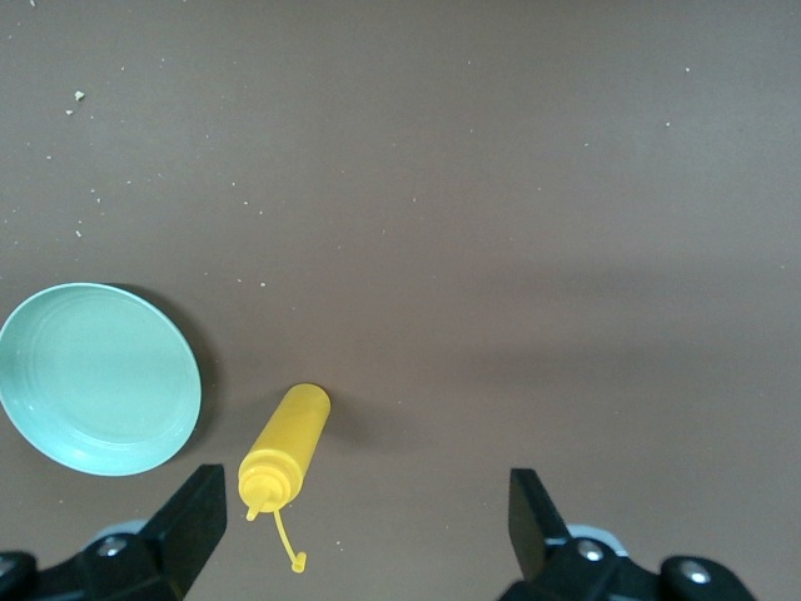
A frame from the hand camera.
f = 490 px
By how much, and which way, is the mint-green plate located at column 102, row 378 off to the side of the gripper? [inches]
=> left: 11 inches
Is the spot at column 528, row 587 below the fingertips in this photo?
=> yes
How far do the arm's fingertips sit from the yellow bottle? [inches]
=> approximately 8 inches
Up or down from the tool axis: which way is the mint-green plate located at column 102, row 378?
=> down
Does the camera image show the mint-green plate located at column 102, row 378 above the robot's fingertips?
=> yes
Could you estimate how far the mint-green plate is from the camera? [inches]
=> approximately 19 inches
